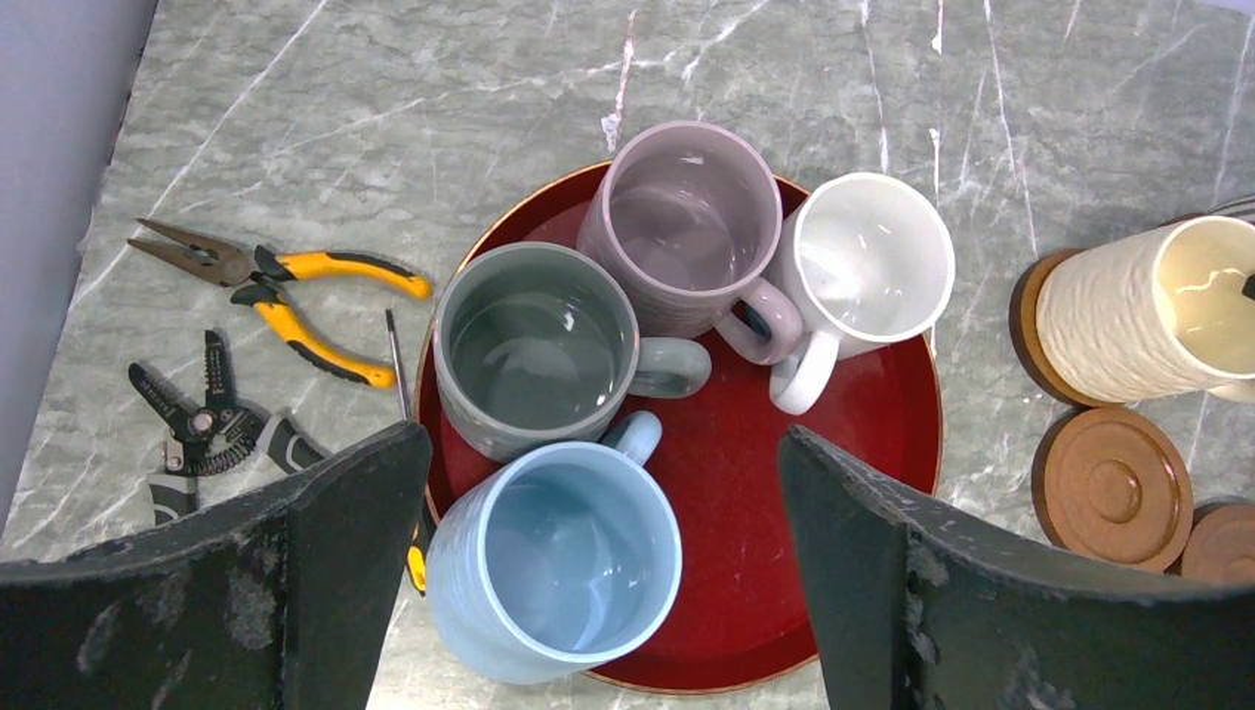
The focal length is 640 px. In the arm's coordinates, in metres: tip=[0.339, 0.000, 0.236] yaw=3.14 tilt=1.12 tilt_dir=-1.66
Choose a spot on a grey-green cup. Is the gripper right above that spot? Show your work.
Grey-green cup: pixel (542, 351)
Spot straight below the gripper: (556, 468)
Offset right in the image ≈ -0.007 m
Offset up in the image ≈ 0.069 m
Image right, in the arm's axes = (cos(yaw), sin(yaw)) = (cos(3.14), sin(3.14)) = (-1.000, 0.002)
Image up, in the arm's axes = (-sin(yaw), cos(yaw)) = (-0.002, -1.000)
Move = offset right × image right + offset up × image up = -0.007 × (-1.000, 0.002) + 0.069 × (-0.002, -1.000) = (0.007, -0.069) m
New position = tip + move = (0.339, 0.000) + (0.007, -0.069) = (0.346, -0.069) m
Length of the move = √(0.007² + (-0.069)²) = 0.069 m
Lined up (within 0.02 m)? 0.069 ≥ 0.02, so no
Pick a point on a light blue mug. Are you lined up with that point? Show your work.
Light blue mug: pixel (555, 543)
Spot straight below the gripper: (556, 468)
Offset right in the image ≈ 0.004 m
Offset up in the image ≈ -0.037 m
Image right, in the arm's axes = (cos(yaw), sin(yaw)) = (cos(3.14), sin(3.14)) = (-1.000, 0.002)
Image up, in the arm's axes = (-sin(yaw), cos(yaw)) = (-0.002, -1.000)
Move = offset right × image right + offset up × image up = 0.004 × (-1.000, 0.002) + (-0.037) × (-0.002, -1.000) = (-0.004, 0.037) m
New position = tip + move = (0.339, 0.000) + (-0.004, 0.037) = (0.335, 0.037) m
Length of the move = √((-0.004)² + 0.037²) = 0.037 m
Lined up (within 0.02 m)? 0.037 ≥ 0.02, so no
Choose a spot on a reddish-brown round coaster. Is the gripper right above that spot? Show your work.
Reddish-brown round coaster: pixel (1113, 496)
Spot straight below the gripper: (556, 468)
Offset right in the image ≈ 0.365 m
Offset up in the image ≈ -0.008 m
Image right, in the arm's axes = (cos(yaw), sin(yaw)) = (cos(3.14), sin(3.14)) = (-1.000, 0.002)
Image up, in the arm's axes = (-sin(yaw), cos(yaw)) = (-0.002, -1.000)
Move = offset right × image right + offset up × image up = 0.365 × (-1.000, 0.002) + (-0.008) × (-0.002, -1.000) = (-0.365, 0.009) m
New position = tip + move = (0.339, 0.000) + (-0.365, 0.009) = (-0.026, 0.009) m
Length of the move = √((-0.365)² + 0.009²) = 0.365 m
Lined up (within 0.02 m)? 0.365 ≥ 0.02, so no
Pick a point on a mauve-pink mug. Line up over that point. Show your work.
Mauve-pink mug: pixel (681, 221)
Spot straight below the gripper: (556, 468)
Offset right in the image ≈ 0.073 m
Offset up in the image ≈ 0.152 m
Image right, in the arm's axes = (cos(yaw), sin(yaw)) = (cos(3.14), sin(3.14)) = (-1.000, 0.002)
Image up, in the arm's axes = (-sin(yaw), cos(yaw)) = (-0.002, -1.000)
Move = offset right × image right + offset up × image up = 0.073 × (-1.000, 0.002) + 0.152 × (-0.002, -1.000) = (-0.073, -0.152) m
New position = tip + move = (0.339, 0.000) + (-0.073, -0.152) = (0.266, -0.152) m
Length of the move = √((-0.073)² + (-0.152)²) = 0.169 m
Lined up to begin with (within 0.02 m)? 0.169 ≥ 0.02, so no
